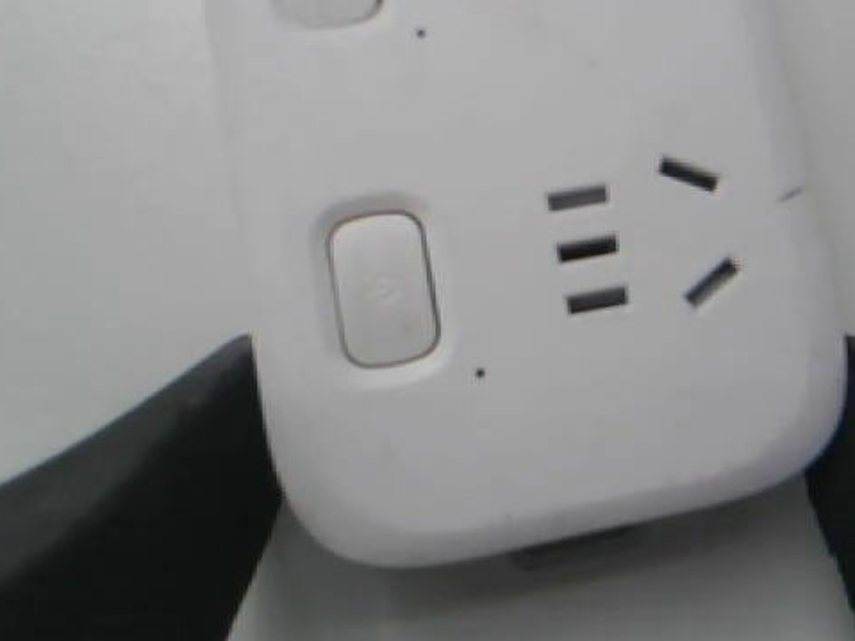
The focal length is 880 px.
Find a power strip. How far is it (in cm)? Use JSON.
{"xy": [545, 322], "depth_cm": 10.0}
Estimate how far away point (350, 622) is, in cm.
12.4
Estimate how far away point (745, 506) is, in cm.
13.2
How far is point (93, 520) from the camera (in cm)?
7.3
